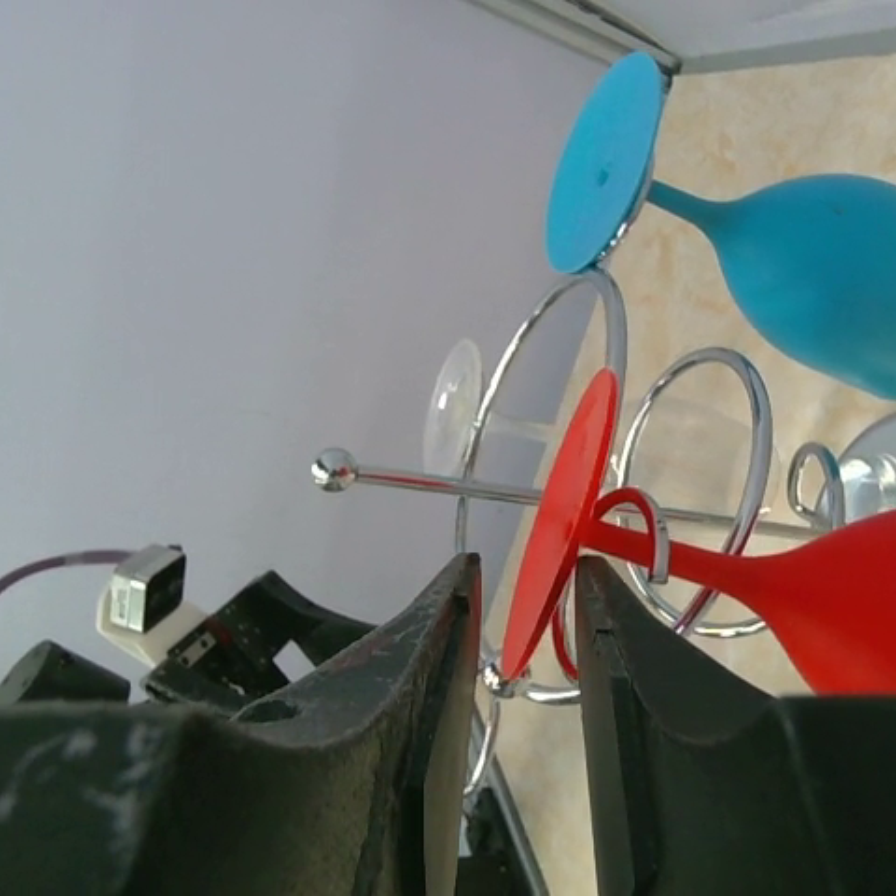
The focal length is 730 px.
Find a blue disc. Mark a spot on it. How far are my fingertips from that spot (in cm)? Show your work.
Where the fingertips would meet: at (530, 553), depth: about 14.9 cm
Blue disc: at (605, 163), depth: about 23.8 cm
Forward = object depth - fingertip depth = 23.8 - 14.9 = 8.9 cm
Right of the fingertips: about 2.2 cm
Down from the fingertips: about -11.5 cm
Straight-line distance = sqrt(forward^2 + right^2 + down^2) = sqrt(8.9^2 + 2.2^2 + (-11.5)^2) = 14.7 cm
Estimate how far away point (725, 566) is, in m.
0.163
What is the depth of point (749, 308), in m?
0.284
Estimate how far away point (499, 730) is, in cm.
78.0
